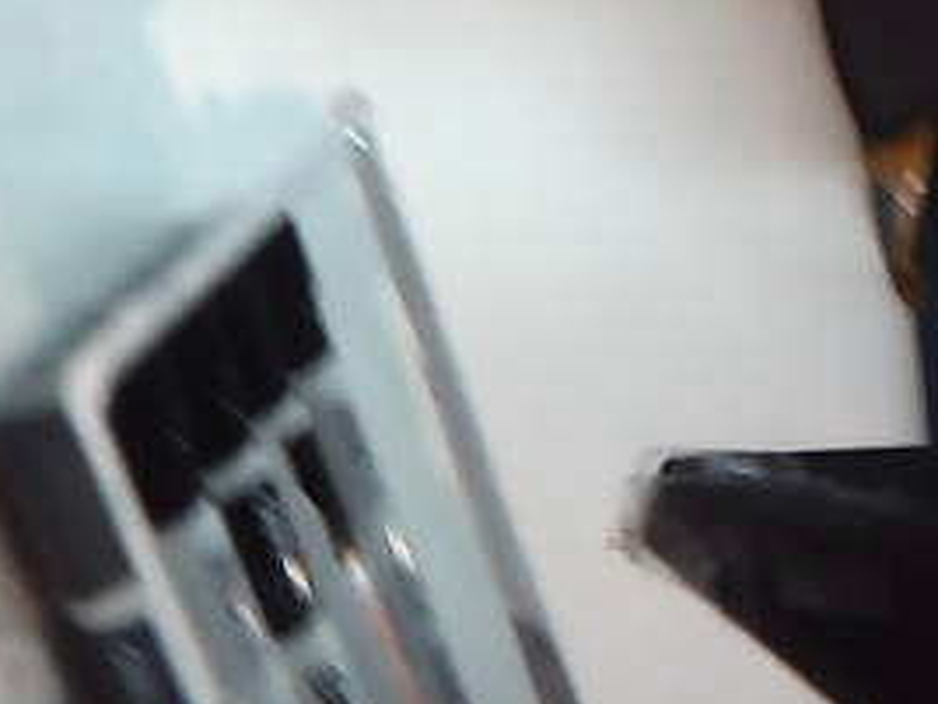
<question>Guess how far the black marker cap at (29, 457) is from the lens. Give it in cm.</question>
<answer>22.3cm</answer>
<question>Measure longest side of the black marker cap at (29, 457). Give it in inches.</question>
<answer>1.1in</answer>
